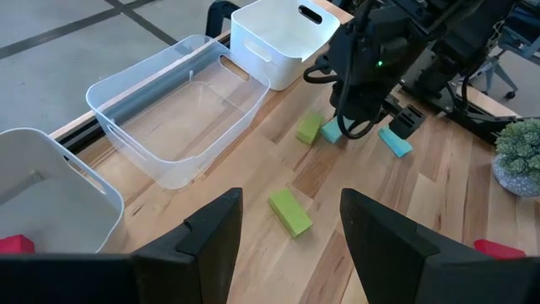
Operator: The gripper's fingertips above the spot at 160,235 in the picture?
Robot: Yes.
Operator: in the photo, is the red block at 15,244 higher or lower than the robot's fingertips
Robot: Lower.
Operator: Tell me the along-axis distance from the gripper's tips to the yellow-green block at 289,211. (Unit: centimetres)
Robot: 20.4 cm.
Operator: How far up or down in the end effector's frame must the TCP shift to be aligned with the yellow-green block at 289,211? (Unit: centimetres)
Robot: 13.0 cm down.
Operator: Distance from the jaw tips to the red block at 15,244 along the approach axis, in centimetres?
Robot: 10.4 cm.
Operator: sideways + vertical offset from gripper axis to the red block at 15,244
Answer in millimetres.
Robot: 241 mm left / 104 mm down.
